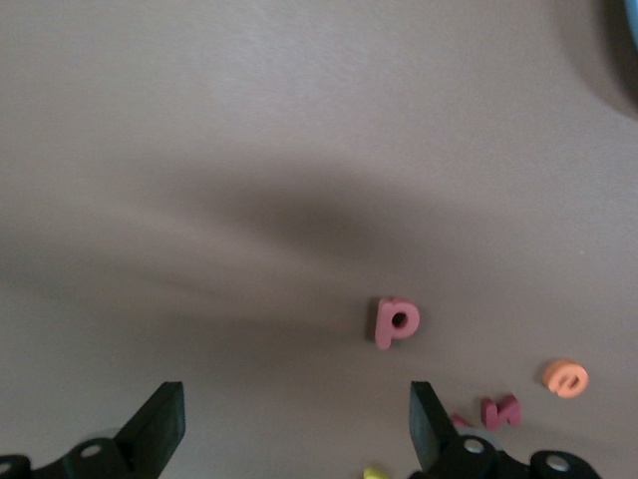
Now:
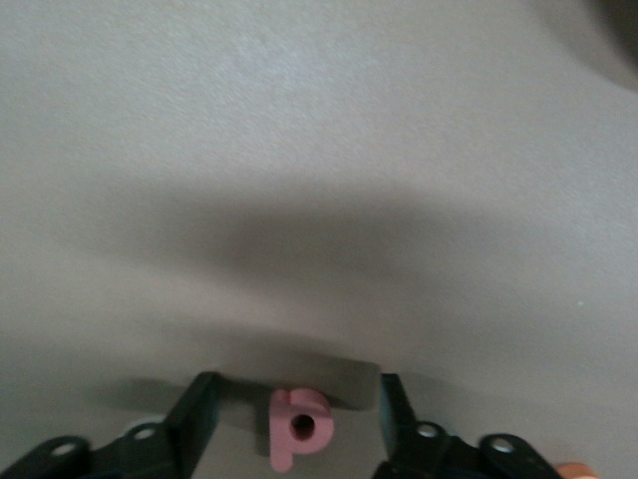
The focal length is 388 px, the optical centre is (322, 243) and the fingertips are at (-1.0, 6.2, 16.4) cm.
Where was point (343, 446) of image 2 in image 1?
[426, 334]
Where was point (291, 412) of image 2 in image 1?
[392, 310]
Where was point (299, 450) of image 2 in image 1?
[395, 335]
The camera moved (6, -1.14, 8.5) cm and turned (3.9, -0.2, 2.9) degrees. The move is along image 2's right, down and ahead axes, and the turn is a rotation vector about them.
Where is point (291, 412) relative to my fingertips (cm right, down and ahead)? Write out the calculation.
In image 1: (392, 310)
Lens distortion: small
With the camera's turn undone = (392, 310) rotated by (-3.9, 0.2, -2.9) degrees = (398, 334)
Parallax in x = 398 - 291 = 107 px
Pixels from centre = 398 - 322 = 76 px
Depth = (focal length * move right - pixels from centre * move ahead) / parallax = (388 * 6 - 76 * 8.5) / 107 = (2328 - 646) / 107 = 1682 / 107 = 15.7 cm
Right of the camera = (x - centre x) * depth / focal length = (291 - 322) * 15.7 / 388 = -1.3 cm
Down from the camera = (y - centre y) * depth / focal length = (412 - 243) * 15.7 / 388 = 6.8 cm
From the fingertips = (right, down, depth) - fingertips = (-1.3, 6.8, 15.7) - (-1.0, 6.2, 16.4) = (-0.3, 0.6, -0.7) cm
Between the fingers? yes
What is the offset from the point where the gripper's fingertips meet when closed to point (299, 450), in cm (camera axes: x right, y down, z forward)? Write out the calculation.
In image 1: (395, 335)
Lens distortion: small
With the camera's turn undone = (395, 335) rotated by (-3.9, 0.2, -2.9) degrees = (403, 360)
Parallax in x = 403 - 299 = 104 px
Pixels from centre = 403 - 322 = 81 px
Depth = (focal length * move right - pixels from centre * move ahead) / parallax = (388 * 6 - 81 * 8.5) / 104 = (2328 - 688.5) / 104 = 1639.5 / 104 = 15.8 cm
Right of the camera = (x - centre x) * depth / focal length = (299 - 322) * 15.8 / 388 = -0.9 cm
Down from the camera = (y - centre y) * depth / focal length = (450 - 243) * 15.8 / 388 = 8.4 cm
From the fingertips = (right, down, depth) - fingertips = (-0.9, 8.4, 15.8) - (-1.0, 6.2, 16.4) = (0.1, 2.2, -0.6) cm
Between the fingers? no
